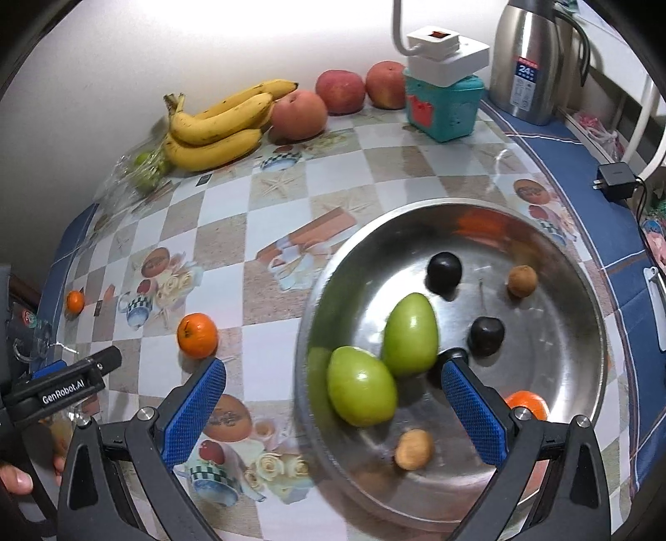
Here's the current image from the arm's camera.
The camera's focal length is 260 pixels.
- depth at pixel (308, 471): 14.4 centimetres
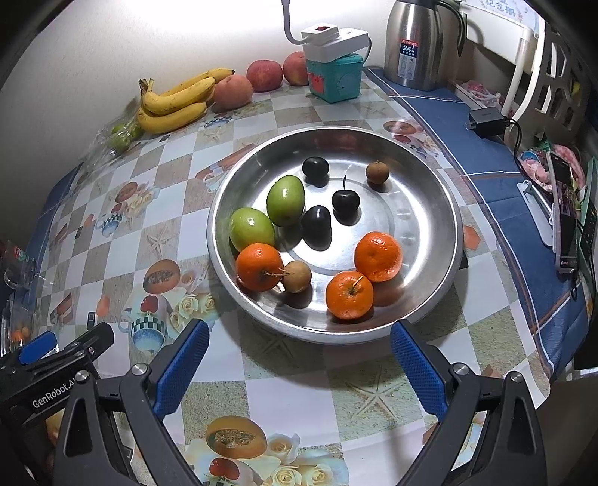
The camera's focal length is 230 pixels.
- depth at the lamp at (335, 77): 27.4 centimetres
